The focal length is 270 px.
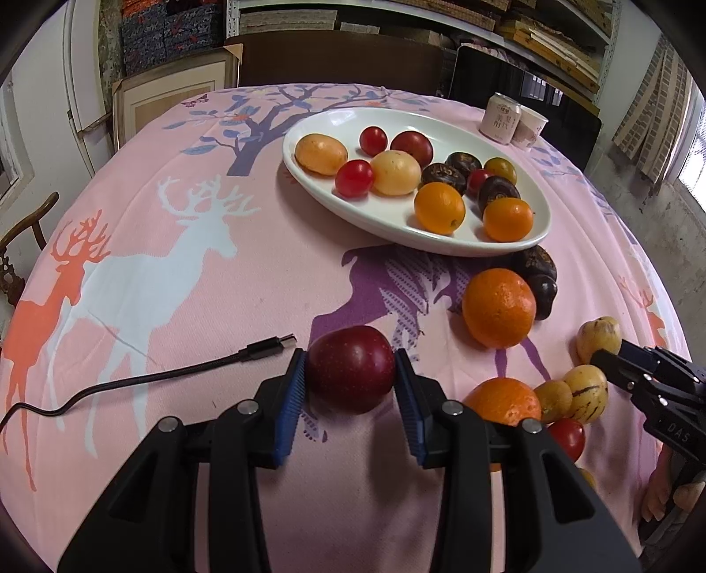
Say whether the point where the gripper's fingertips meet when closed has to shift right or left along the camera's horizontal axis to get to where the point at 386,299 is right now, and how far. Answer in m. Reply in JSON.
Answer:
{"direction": "right", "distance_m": 0.023}

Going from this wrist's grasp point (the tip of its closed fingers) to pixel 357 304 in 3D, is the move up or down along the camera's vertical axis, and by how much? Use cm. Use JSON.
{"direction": "up", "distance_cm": 2.7}

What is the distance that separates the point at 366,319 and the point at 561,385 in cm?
12.2

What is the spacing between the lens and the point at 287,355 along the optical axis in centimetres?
13.4

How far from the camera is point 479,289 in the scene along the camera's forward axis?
13.2cm

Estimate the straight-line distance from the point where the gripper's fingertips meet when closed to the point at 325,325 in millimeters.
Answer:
26

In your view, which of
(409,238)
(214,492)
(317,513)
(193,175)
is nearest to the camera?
(214,492)

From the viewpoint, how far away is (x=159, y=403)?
0.104 meters

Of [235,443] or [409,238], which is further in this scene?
[409,238]

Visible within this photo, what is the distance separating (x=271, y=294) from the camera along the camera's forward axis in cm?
15.4

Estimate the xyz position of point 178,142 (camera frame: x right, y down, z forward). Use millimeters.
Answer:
(-219, -191, 259)

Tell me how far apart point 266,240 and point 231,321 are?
0.064 meters

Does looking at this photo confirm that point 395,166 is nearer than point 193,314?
No

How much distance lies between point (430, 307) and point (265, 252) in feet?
0.365

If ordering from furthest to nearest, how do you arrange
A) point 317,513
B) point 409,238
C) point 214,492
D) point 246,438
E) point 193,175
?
point 193,175, point 409,238, point 317,513, point 246,438, point 214,492

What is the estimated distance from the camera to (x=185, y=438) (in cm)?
6.3

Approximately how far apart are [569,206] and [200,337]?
1.497 ft

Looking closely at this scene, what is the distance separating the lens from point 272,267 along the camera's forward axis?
0.541ft

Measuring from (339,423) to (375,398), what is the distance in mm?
28

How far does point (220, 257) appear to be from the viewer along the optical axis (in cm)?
16.4

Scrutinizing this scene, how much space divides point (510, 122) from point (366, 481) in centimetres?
53.7

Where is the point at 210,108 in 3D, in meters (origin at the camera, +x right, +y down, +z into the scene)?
(-0.241, -0.317, 0.347)

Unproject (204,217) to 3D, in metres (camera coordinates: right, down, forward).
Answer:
(-0.112, -0.057, 0.183)

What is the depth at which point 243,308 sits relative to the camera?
14.5 cm

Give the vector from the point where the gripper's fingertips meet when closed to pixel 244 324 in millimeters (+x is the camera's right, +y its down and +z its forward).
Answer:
(-57, -16, 9)

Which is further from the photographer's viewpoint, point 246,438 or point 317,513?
point 317,513

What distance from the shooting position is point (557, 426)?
0.334 ft
